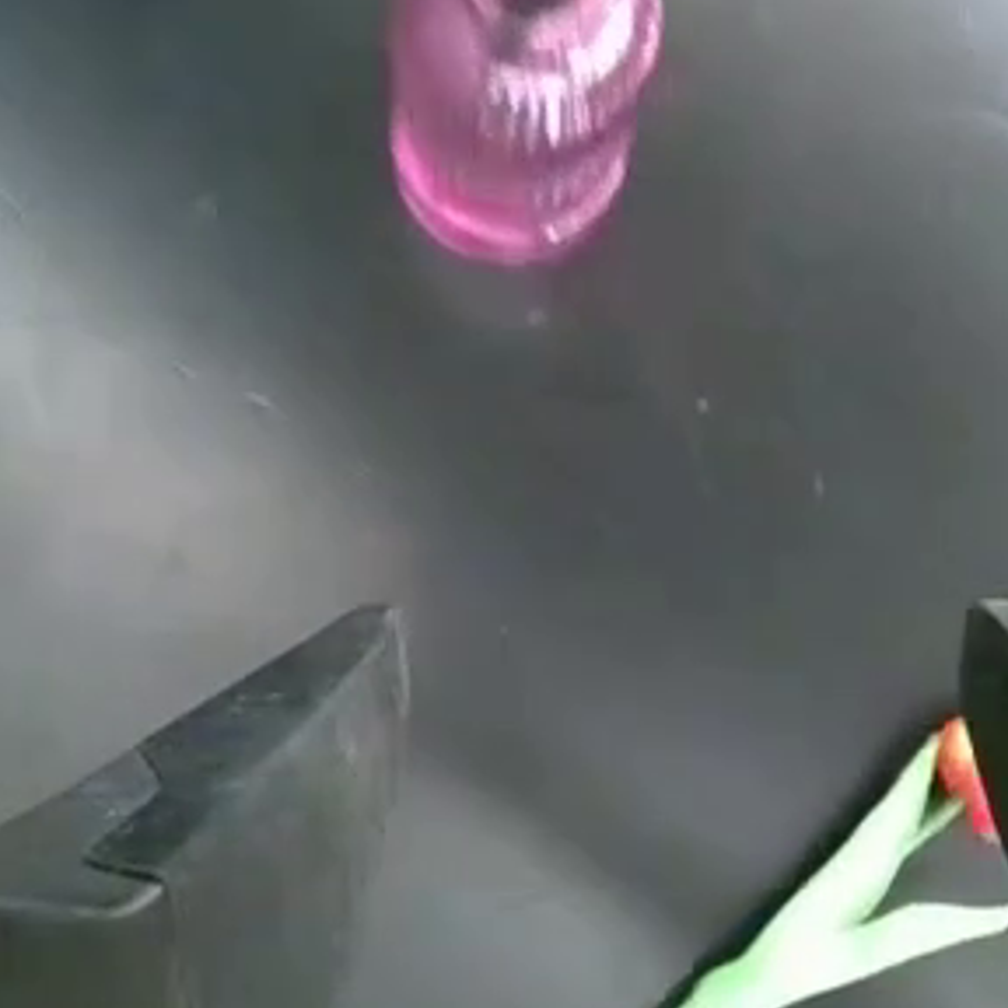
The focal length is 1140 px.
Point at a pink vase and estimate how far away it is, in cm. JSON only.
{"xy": [523, 40], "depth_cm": 24.0}
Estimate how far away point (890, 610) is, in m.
0.34
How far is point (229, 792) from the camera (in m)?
0.07
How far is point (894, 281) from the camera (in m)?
0.35
